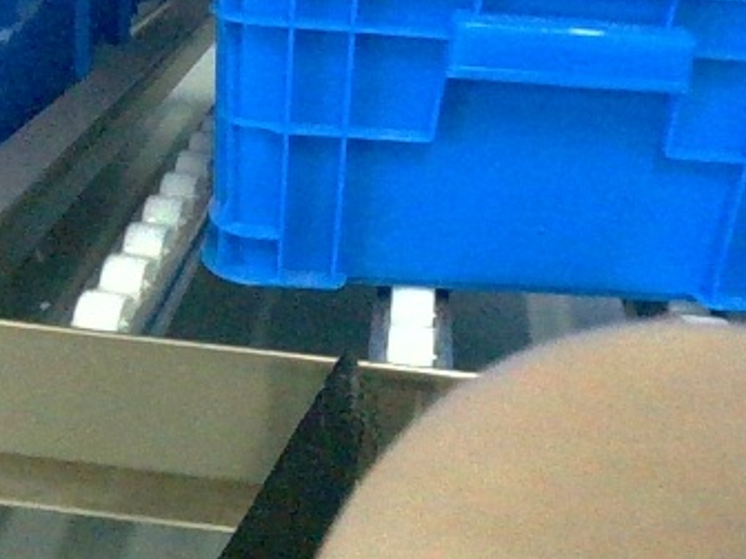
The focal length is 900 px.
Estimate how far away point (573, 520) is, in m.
0.07
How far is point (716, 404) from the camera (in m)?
0.08
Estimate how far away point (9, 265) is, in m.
0.46
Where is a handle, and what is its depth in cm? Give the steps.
Position in the image: (567, 54)
Edge pixels: (453, 44), (692, 63)
Span in pixels = √((692 - 453)² + (63 - 44)²) = 240 px
True span ≈ 10.3 cm
Distance from the camera = focal length · true span / span in pixels = 900 · 10.3 / 240 = 38.6 cm
